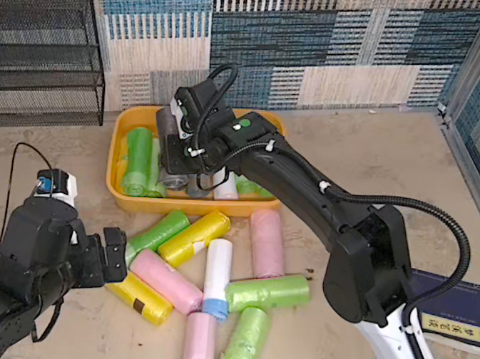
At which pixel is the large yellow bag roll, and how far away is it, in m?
(120, 160), 1.094 m
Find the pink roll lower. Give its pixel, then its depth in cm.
(199, 328), 89.1 cm
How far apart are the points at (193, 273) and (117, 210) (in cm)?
20.2
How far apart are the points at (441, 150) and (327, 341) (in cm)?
53.2
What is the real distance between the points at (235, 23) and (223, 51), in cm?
7.3
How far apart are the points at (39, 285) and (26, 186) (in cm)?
59.0
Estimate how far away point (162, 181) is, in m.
0.98
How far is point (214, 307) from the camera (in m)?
0.91
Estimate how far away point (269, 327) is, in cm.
90.2
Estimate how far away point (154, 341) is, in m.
0.90
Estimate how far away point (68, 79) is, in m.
1.19
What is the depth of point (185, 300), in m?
0.91
